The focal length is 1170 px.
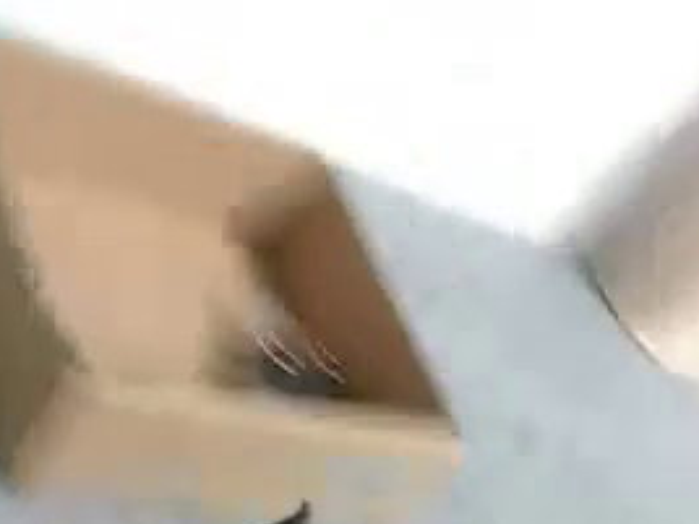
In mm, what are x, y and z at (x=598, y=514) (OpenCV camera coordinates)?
(111, 113, 516)

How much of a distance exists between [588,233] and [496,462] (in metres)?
0.238

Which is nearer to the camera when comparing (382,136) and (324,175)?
(324,175)

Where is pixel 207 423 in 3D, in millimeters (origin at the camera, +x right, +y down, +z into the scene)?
(-41, 46, 336)

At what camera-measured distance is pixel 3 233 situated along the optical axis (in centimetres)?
34.4

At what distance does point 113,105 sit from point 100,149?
20 millimetres

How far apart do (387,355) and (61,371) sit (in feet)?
0.512

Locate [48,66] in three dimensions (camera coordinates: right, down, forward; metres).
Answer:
(-0.102, -0.065, 0.408)

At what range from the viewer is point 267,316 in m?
0.469

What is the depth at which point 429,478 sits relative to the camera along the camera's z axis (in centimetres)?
41.0

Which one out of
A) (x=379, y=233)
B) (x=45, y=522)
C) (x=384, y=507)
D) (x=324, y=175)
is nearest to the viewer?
(x=45, y=522)

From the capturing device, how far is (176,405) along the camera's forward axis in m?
0.326

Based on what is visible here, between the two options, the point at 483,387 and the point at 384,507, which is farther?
the point at 483,387

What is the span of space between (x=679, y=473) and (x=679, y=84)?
0.208m

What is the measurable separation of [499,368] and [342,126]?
0.483ft

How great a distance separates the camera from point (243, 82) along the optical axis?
56.9 cm

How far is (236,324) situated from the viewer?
1.491 feet

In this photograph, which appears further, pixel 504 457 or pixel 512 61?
pixel 512 61

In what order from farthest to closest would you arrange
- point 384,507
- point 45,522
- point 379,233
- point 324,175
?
1. point 379,233
2. point 324,175
3. point 384,507
4. point 45,522

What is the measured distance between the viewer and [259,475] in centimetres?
36.7

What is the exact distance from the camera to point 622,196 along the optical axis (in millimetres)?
685

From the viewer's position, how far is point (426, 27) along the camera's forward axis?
57.5 cm

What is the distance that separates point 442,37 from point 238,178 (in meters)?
0.152
